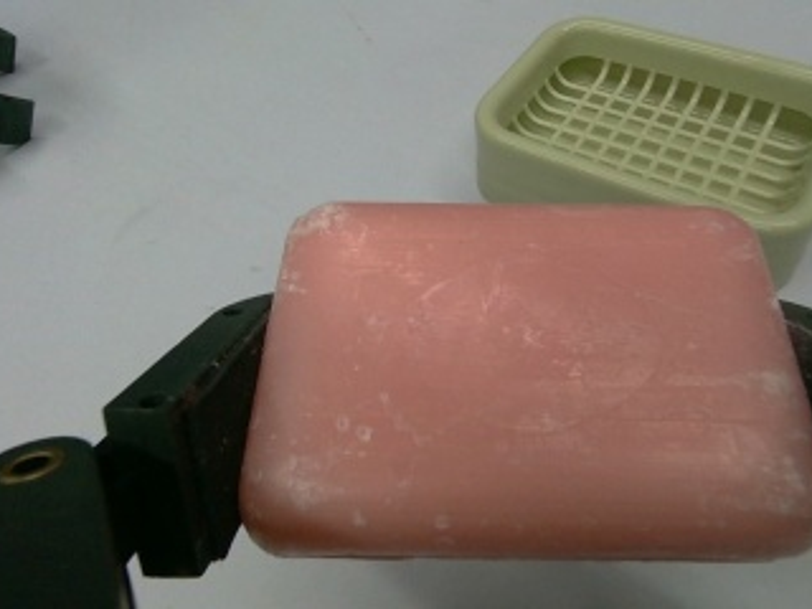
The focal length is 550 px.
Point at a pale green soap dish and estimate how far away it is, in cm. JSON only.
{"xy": [635, 115], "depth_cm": 21.9}
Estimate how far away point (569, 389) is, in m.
0.07
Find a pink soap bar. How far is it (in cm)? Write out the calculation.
Pixel: (531, 392)
Endpoints: (261, 378), (801, 384)
Size in the image = sqrt((801 - 261)^2 + (384 - 378)^2) = 540 px
Physical size: about 7.2 cm
Depth = focal length * physical size / size in the image = 550 * 7.2 / 540 = 7.3 cm
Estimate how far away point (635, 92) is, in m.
0.23
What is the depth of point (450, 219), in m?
0.09
